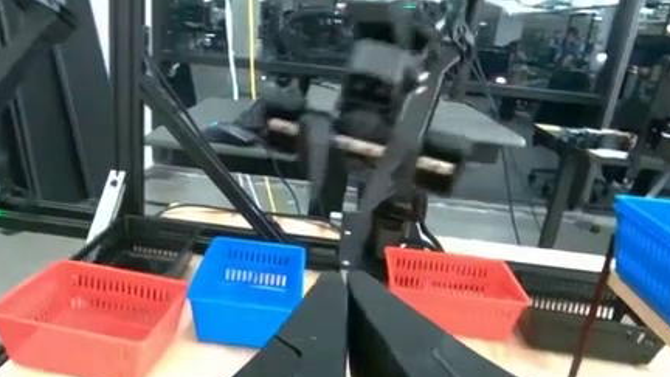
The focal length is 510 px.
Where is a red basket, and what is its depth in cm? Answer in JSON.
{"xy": [480, 300], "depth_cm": 56.5}
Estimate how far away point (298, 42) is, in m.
3.745
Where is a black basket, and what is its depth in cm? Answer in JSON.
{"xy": [138, 245], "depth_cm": 71.7}
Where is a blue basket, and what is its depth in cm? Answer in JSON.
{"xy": [245, 289], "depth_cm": 62.9}
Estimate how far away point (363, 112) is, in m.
0.443
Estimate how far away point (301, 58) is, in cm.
377.1
